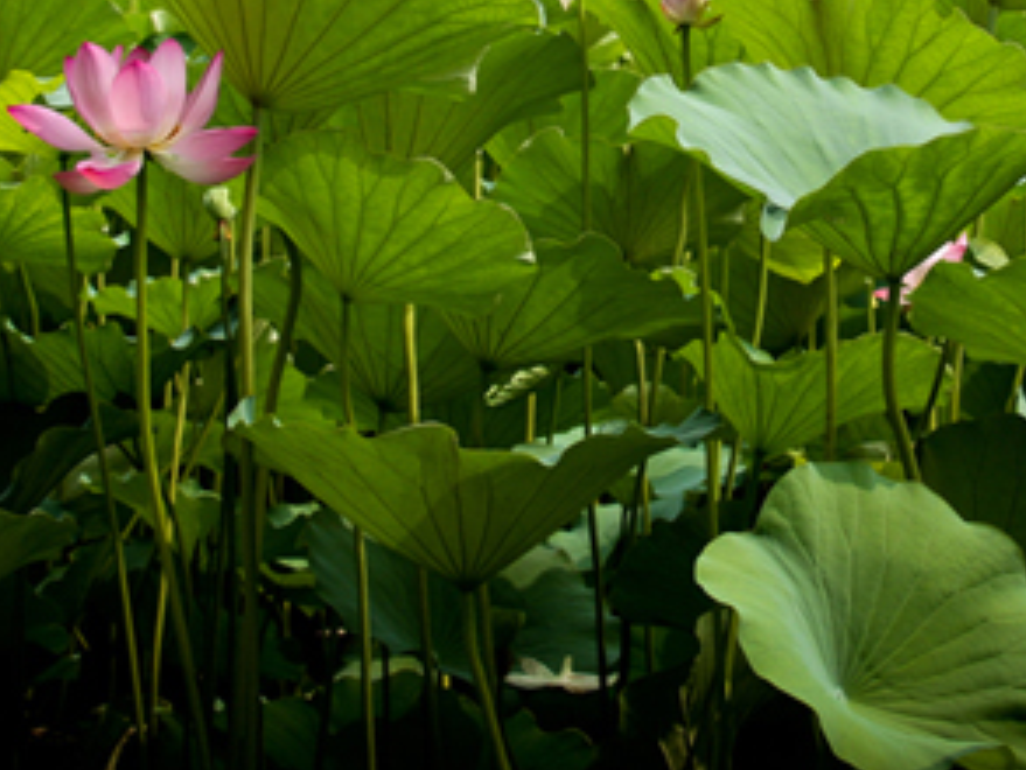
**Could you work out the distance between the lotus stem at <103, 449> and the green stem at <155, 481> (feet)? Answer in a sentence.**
A string stretched from the lotus stem at <103, 449> to the green stem at <155, 481> would measure 0.2 ft.

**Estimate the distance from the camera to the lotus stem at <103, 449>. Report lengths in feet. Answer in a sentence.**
The depth of the lotus stem at <103, 449> is 7.4 ft.

